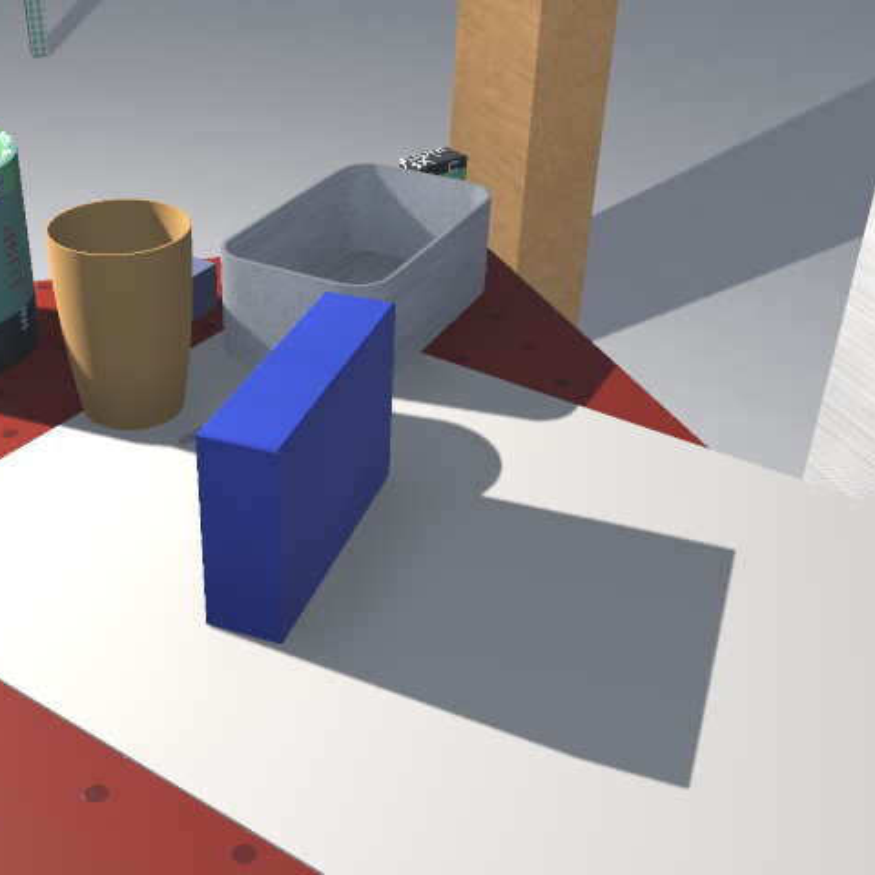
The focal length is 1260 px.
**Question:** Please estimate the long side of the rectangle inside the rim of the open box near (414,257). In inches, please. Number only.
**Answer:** 5.6

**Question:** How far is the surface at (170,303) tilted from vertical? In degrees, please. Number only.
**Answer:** 3

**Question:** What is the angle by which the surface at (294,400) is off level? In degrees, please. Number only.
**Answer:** 0

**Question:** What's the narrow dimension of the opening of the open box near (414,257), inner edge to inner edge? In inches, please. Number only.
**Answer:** 3.4

